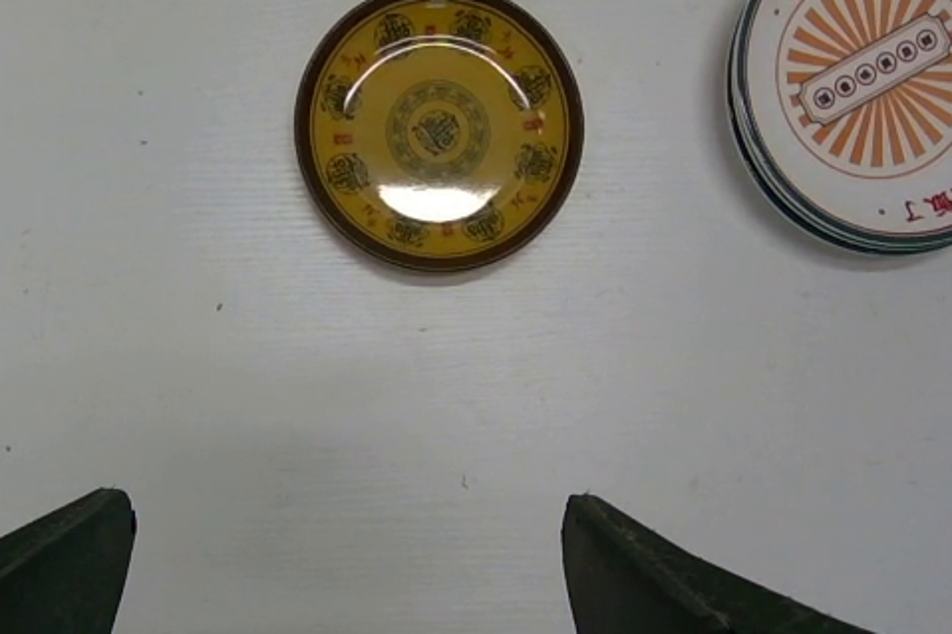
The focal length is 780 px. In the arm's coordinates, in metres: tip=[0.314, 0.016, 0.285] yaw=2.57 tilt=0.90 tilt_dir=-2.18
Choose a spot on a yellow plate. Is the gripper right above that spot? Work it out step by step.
Yellow plate: at (438, 124)
Where the gripper would land: (338, 460)
Gap right in the picture ≈ 0.053 m
Gap up in the picture ≈ 0.179 m
Picture right, in the arm's axes = (cos(yaw), sin(yaw)) = (cos(2.57), sin(2.57)) = (-0.841, 0.541)
Picture up, in the arm's axes = (-sin(yaw), cos(yaw)) = (-0.541, -0.841)
Move = gap right · picture right + gap up · picture up = 0.053 · (-0.841, 0.541) + 0.179 · (-0.541, -0.841) = (-0.141, -0.122) m
Goal = tip + move = (0.314, 0.016) + (-0.141, -0.122) = (0.173, -0.106) m
Length of the move = √((-0.141)² + (-0.122)²) = 0.186 m
Lined up (within 0.02 m)? 0.186 ≥ 0.02, so no
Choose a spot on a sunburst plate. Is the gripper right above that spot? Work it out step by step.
Sunburst plate: at (875, 90)
Where the gripper would land: (338, 460)
Gap right in the picture ≈ 0.285 m
Gap up in the picture ≈ 0.198 m
Picture right, in the arm's axes = (cos(yaw), sin(yaw)) = (cos(2.57), sin(2.57)) = (-0.841, 0.541)
Picture up, in the arm's axes = (-sin(yaw), cos(yaw)) = (-0.541, -0.841)
Move = gap right · picture right + gap up · picture up = 0.285 · (-0.841, 0.541) + 0.198 · (-0.541, -0.841) = (-0.347, -0.012) m
Goal = tip + move = (0.314, 0.016) + (-0.347, -0.012) = (-0.033, 0.004) m
Length of the move = √((-0.347)² + (-0.012)²) = 0.347 m
Lined up (within 0.02 m)? 0.347 ≥ 0.02, so no
